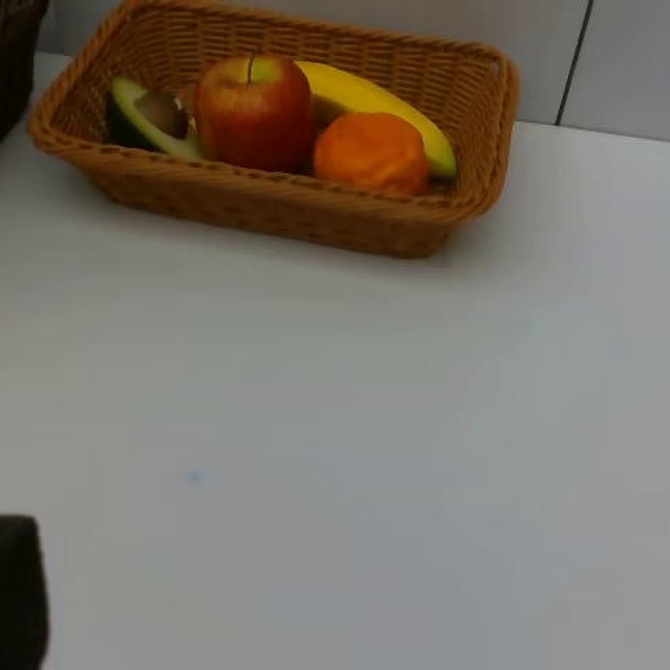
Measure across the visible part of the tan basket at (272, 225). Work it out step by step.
Actual size ≈ 29.4 cm
Opposite edges: (51, 86), (507, 162)
Size in pixels = sqrt((507 - 51)^2 + (162 - 86)^2) = 462 px
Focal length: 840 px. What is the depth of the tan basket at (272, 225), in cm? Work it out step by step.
Depth = focal length * actual size / size in pixels = 840 * 29.4 / 462 = 53.5 cm
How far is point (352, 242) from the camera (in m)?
0.551
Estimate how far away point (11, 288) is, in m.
0.524
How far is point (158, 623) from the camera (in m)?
0.384
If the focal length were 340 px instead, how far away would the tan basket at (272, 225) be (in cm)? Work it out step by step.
Depth = focal length * actual size / size in pixels = 340 * 29.4 / 462 = 21.6 cm
